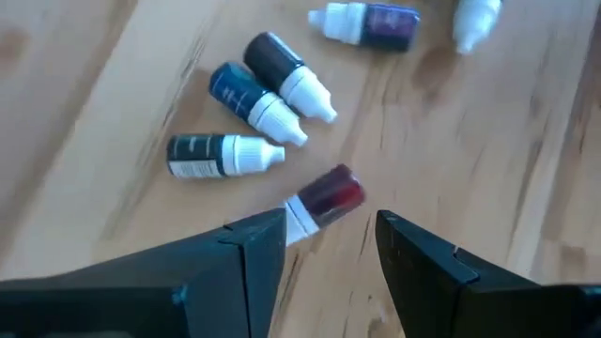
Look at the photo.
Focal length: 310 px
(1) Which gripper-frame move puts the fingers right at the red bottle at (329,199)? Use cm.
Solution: Left by 0.2 centimetres, then up by 0.0 centimetres, then forward by 1.7 centimetres
